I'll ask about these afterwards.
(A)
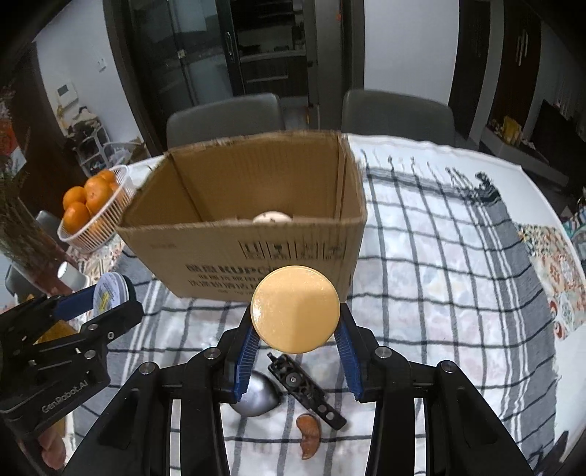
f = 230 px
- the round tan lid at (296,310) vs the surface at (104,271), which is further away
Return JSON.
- {"value": "surface at (104,271)"}
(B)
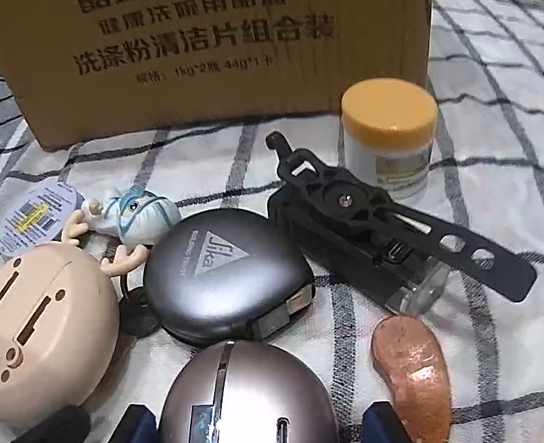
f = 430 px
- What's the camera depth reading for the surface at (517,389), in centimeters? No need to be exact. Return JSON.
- {"value_cm": 12}
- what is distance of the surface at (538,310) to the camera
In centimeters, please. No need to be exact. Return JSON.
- {"value_cm": 14}
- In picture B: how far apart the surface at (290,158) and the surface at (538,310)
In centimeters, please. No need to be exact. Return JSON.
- {"value_cm": 11}
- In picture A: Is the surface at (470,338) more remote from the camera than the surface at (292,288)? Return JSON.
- {"value": true}
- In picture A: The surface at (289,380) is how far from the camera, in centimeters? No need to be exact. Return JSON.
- {"value_cm": 20}
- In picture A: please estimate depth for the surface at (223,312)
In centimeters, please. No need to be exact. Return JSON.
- {"value_cm": 28}
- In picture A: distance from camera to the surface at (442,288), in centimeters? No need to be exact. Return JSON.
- {"value_cm": 27}
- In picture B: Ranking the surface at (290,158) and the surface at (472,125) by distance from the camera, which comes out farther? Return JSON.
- {"value": "surface at (472,125)"}
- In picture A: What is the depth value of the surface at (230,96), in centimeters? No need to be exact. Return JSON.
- {"value_cm": 120}
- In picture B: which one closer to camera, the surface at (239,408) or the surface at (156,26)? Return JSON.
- {"value": "surface at (239,408)"}
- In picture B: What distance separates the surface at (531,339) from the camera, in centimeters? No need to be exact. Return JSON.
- {"value_cm": 13}
